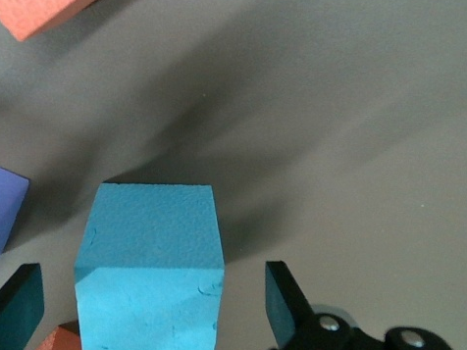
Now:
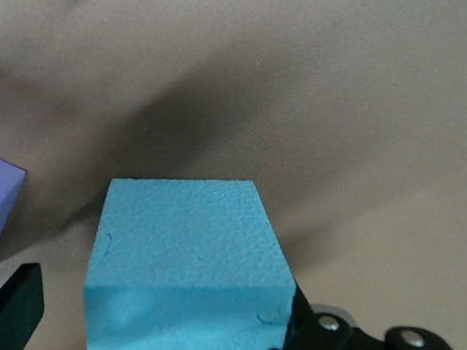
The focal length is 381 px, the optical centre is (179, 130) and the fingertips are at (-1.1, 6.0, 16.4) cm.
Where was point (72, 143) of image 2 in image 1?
[64, 158]
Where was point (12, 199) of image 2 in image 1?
[19, 202]
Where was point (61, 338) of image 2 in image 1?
[64, 306]
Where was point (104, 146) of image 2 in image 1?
[92, 159]
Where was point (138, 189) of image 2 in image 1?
[120, 192]
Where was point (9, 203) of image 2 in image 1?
[17, 205]
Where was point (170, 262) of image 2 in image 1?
[137, 250]
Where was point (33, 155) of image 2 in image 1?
[35, 167]
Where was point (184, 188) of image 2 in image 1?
[156, 192]
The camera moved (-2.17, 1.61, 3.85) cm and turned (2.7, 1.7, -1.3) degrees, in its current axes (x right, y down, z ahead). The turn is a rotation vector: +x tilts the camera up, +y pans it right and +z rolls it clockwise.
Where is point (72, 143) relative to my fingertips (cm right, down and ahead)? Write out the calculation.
Match in image 1: (64, 158)
Lens distortion: small
Corrected for the turn = (64, 158) rotated by (-2.7, -1.7, 1.3) degrees = (50, 174)
Shift in y = 174 − 143 = 31 px
Pixels from centre = 174 − 130 = 44 px
Depth = (focal length × move down − pixels from centre × move ahead) ÷ shift = (381 × 1.61 − 44 × 3.85) ÷ 31 = (613.41 − 169.4) ÷ 31 = 444.01 ÷ 31 = 14.3 cm
Right of the camera = (x − centre x) × depth ÷ focal length = (72 − 179) × 14.3 ÷ 381 = -4.0 cm
Down from the camera = (y − centre y) × depth ÷ focal length = (143 − 130) × 14.3 ÷ 381 = 0.5 cm
Offset = (right, down, depth) − fingertips = (-4.0, 0.5, 14.3) − (-1.1, 6.0, 16.4) = (-2.9, -5.5, -2.1) cm
Would the fingertips close on that exact spot? no
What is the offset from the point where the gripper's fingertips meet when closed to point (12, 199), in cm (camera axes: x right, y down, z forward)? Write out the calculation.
Match in image 1: (19, 202)
Lens distortion: small
Corrected for the turn = (19, 202) rotated by (-2.7, -1.7, 1.3) degrees = (2, 218)
Shift in y = 218 − 199 = 19 px
Pixels from centre = 218 − 130 = 88 px
Depth = (focal length × move down − pixels from centre × move ahead) ÷ shift = (381 × 1.61 − 88 × 3.85) ÷ 19 = (613.41 − 338.8) ÷ 19 = 274.61 ÷ 19 = 14.5 cm
Right of the camera = (x − centre x) × depth ÷ focal length = (12 − 179) × 14.5 ÷ 381 = -6.4 cm
Down from the camera = (y − centre y) × depth ÷ focal length = (199 − 130) × 14.5 ÷ 381 = 2.6 cm
Offset = (right, down, depth) − fingertips = (-6.4, 2.6, 14.5) − (-1.1, 6.0, 16.4) = (-5.3, -3.4, -1.9) cm
Would the fingertips close on that exact spot? no
